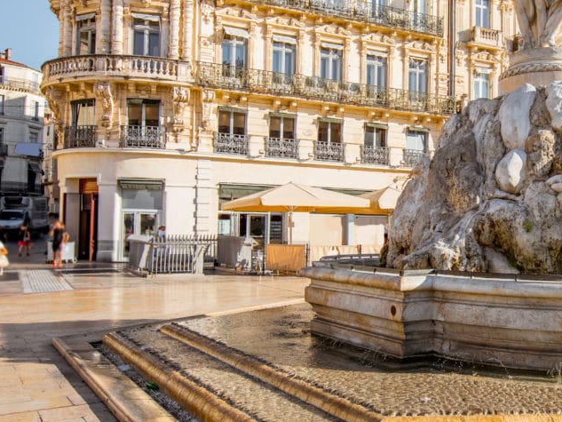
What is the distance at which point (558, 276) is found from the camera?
6650 mm

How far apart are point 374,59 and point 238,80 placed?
6.08 metres

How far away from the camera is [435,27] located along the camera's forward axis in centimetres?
2954

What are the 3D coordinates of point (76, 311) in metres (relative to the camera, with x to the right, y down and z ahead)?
(-3.26, 1.69, 12.71)

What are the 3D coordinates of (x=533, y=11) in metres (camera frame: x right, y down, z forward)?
(3.60, -2.83, 9.28)

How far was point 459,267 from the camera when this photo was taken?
7219mm

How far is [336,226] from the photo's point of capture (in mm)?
27858

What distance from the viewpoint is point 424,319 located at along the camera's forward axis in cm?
640

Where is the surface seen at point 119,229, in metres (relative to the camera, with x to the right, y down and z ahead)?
(-5.36, 0.64, 26.31)

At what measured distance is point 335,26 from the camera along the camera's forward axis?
93.5ft

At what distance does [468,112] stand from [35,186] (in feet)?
222

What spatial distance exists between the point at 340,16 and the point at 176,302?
1795 centimetres

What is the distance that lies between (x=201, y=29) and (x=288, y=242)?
863 cm

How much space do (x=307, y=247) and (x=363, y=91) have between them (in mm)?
10088

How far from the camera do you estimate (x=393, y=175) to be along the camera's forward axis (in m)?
28.8

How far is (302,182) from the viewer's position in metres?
28.0

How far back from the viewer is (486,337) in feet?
19.8

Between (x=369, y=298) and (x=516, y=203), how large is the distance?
2.08 meters
